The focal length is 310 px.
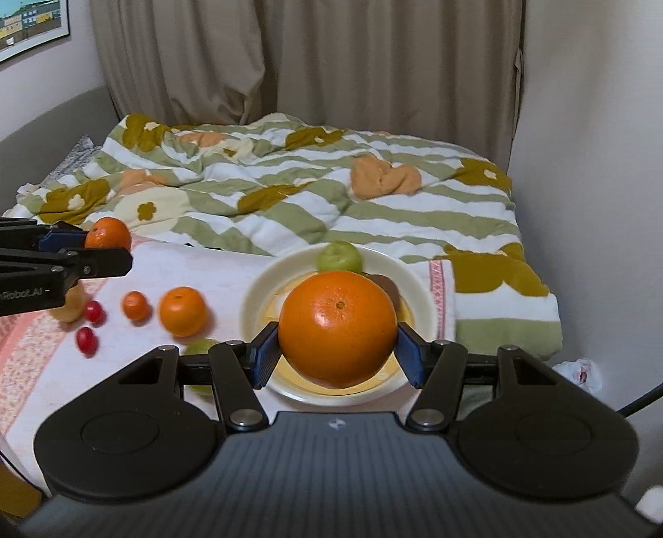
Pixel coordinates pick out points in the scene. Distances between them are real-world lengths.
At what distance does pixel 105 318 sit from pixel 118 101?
65.71 inches

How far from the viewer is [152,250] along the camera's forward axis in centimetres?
42.4

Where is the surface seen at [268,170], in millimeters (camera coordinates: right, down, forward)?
(-221, -284, 973)

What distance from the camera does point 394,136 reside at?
1.19 meters

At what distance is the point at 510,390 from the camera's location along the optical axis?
0.201 feet

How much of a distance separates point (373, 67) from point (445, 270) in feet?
3.67

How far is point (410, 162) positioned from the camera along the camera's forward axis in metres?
0.96

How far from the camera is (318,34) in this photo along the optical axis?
1.08 meters

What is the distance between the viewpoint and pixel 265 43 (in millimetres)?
1100

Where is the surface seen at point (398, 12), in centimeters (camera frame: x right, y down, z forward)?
(25.3, -98.4, 93.0)

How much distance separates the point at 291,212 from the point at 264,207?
0.357 feet

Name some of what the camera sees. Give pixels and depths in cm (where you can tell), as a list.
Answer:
- green fruit [201, 347]
- apple [340, 257]: 33.1 cm
- plate [257, 298]: 32.7 cm
- striped floral quilt [290, 199]: 75.7 cm
- pink-and-white cloth [207, 265]: 39.7 cm
- smaller mandarin [136, 306]: 31.0 cm

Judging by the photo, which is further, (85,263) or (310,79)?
(310,79)

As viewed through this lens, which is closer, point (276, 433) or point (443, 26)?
point (276, 433)

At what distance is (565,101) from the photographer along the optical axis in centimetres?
62.8

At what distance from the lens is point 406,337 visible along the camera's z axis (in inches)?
4.62

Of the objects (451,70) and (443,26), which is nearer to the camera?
(443,26)

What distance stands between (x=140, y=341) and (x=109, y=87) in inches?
70.12
